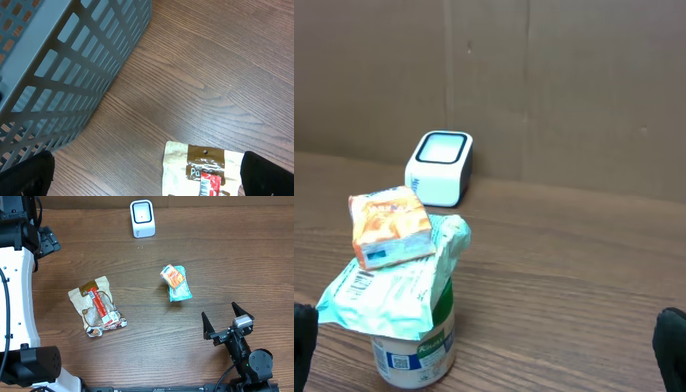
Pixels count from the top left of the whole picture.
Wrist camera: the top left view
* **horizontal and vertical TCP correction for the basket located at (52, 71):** Left 83 mm / up 25 mm.
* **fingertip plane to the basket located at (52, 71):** 82 mm.
